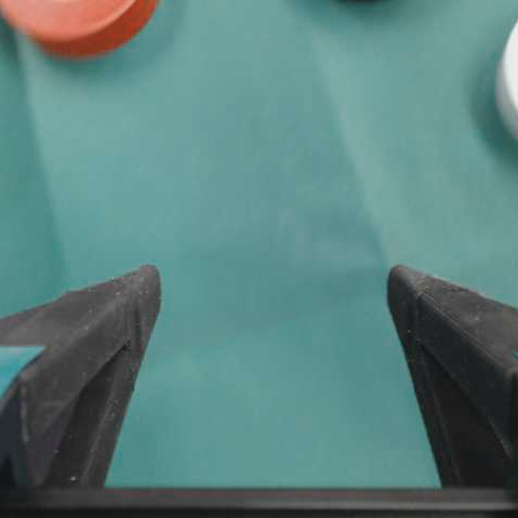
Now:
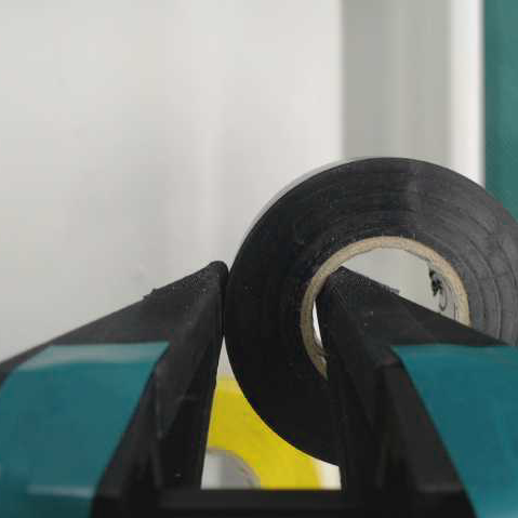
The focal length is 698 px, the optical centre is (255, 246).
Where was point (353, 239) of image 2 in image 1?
out of view
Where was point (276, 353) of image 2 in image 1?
out of view
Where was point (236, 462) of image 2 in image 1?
out of view
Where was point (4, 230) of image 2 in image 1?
out of view
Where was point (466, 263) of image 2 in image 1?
out of view
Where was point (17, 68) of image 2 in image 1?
out of view
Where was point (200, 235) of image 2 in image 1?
out of view
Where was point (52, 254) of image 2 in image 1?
out of view
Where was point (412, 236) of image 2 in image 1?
out of view
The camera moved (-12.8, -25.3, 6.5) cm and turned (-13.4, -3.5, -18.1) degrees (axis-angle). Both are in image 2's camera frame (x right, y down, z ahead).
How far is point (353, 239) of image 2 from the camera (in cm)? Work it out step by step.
Same point in image 1: out of view, so can't triangulate
Estimated depth: about 14.6 cm
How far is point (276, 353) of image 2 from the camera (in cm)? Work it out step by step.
Same point in image 1: out of view, so can't triangulate
Estimated depth: about 15.1 cm
